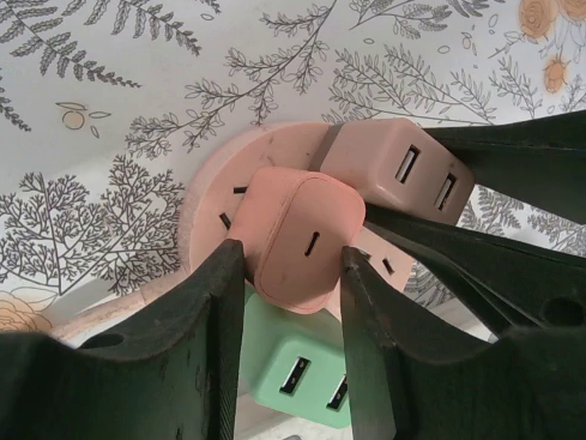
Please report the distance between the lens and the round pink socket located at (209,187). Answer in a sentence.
The distance between the camera and the round pink socket located at (209,187) comes out to 171 mm.
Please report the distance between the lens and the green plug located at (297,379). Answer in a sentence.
The distance between the camera and the green plug located at (297,379) comes out to 146 mm.
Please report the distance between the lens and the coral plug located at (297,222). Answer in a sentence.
The distance between the camera and the coral plug located at (297,222) comes out to 141 mm.
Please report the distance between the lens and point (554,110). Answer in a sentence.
The distance between the camera and point (554,110) comes out to 287 mm.
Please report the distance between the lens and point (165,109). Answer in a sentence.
The distance between the camera and point (165,109) comes out to 189 mm.
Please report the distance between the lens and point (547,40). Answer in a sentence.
The distance between the camera and point (547,40) comes out to 276 mm.
